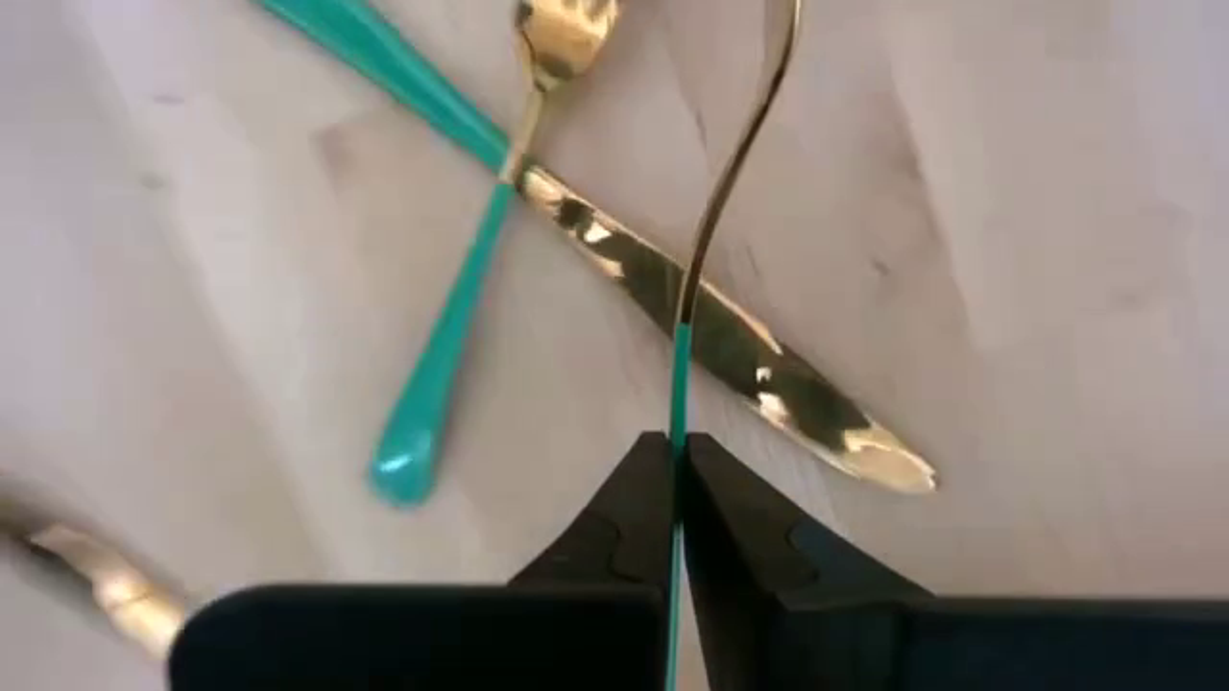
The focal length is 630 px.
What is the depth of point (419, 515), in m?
0.182
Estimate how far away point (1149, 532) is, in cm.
16.1
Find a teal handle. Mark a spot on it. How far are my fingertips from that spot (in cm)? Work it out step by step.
Where the fingertips would meet: pixel (678, 456), depth ≈ 10.9 cm
Teal handle: pixel (348, 27), depth ≈ 15.9 cm
Ahead = object depth − fingertip depth = 15.9 − 10.9 = 5.0 cm
Right of the fingertips ≈ -8.0 cm
Down from the fingertips ≈ -10.1 cm
Total distance = √(ahead² + right² + down²) = √(5.0² + (-8.0)² + (-10.1)²) = 13.8 cm
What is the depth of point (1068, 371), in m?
0.157
